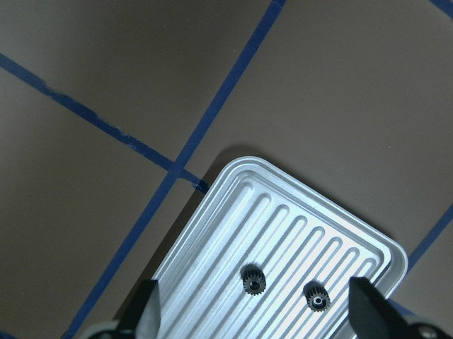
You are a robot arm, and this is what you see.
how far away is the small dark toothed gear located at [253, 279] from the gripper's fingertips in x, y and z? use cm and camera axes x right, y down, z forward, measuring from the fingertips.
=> 1.2, 4.5, 14.7
